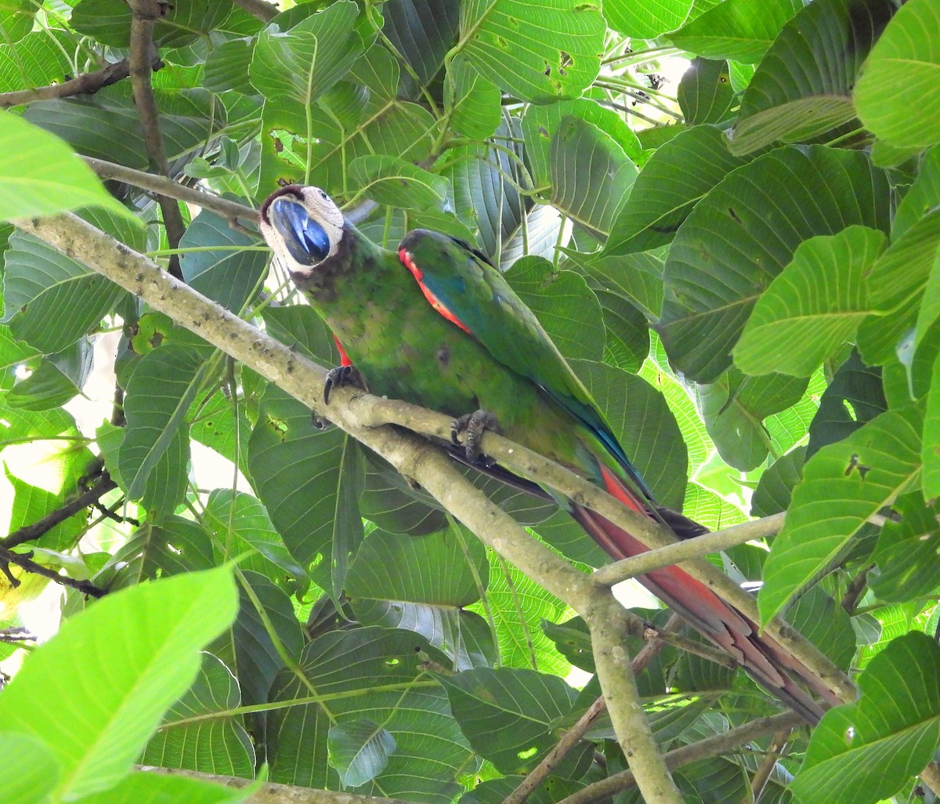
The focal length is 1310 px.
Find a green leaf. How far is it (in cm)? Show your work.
Position in the image: (757, 244)
Edge pixels: (663, 338), (856, 151)
Span in pixels = √((856 - 663)² + (338 - 151)²) = 269 px
Actual span ≈ 14.7 cm
Depth = focal length · actual span / span in pixels = 1310 · 14.7 / 269 = 71.6 cm
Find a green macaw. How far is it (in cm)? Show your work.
Position in the image: (490, 382)
Edge pixels: (279, 190), (833, 702)
Span in pixels = √((833 - 279)² + (702 - 190)²) = 754 px
Actual span ≈ 50.1 cm
Depth = focal length · actual span / span in pixels = 1310 · 50.1 / 754 = 87.0 cm
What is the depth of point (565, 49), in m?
0.860
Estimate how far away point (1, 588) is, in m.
0.957
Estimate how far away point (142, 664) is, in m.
0.389
